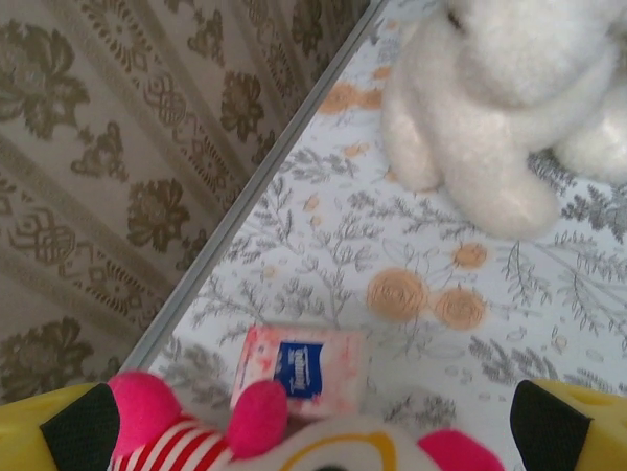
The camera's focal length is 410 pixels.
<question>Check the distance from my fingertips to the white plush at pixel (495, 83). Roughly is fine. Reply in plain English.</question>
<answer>Straight-line range from the fingertips to the white plush at pixel (495, 83): 16cm.</answer>
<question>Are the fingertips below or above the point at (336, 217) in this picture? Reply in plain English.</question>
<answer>In the picture, the fingertips are below the point at (336, 217).</answer>
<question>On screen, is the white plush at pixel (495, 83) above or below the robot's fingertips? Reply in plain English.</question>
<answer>In the picture, the white plush at pixel (495, 83) is above the robot's fingertips.</answer>
